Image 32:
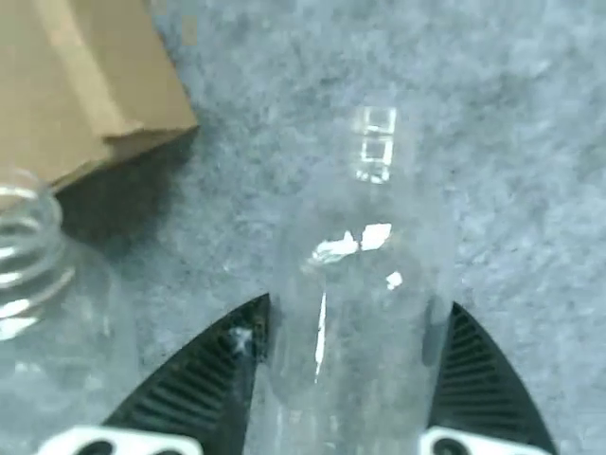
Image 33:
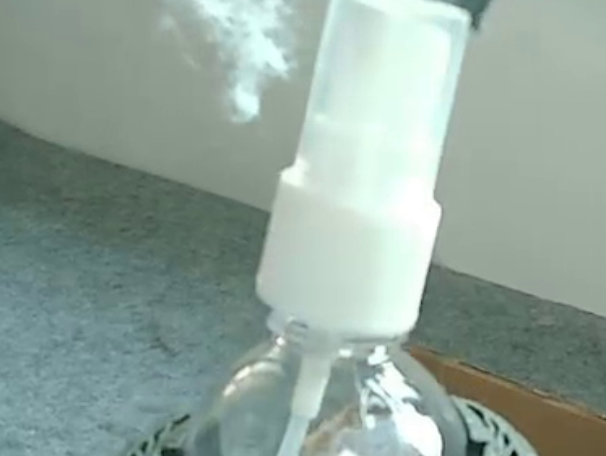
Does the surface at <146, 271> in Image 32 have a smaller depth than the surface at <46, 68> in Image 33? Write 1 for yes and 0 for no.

1

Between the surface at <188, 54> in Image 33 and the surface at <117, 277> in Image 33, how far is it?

0.195 m

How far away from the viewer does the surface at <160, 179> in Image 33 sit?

0.656 m

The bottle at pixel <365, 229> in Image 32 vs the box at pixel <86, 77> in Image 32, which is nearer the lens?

The box

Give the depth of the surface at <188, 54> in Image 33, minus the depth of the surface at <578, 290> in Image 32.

0.482 m

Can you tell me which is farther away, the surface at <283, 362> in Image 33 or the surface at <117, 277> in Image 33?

The surface at <117, 277> in Image 33

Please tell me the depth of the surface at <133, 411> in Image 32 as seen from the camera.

0.082 m

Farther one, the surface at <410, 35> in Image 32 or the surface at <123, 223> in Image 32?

The surface at <123, 223> in Image 32

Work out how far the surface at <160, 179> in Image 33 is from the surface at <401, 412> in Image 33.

0.576 m

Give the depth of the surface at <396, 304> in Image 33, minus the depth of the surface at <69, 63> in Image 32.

0.031 m

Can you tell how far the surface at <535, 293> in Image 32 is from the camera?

0.116 m

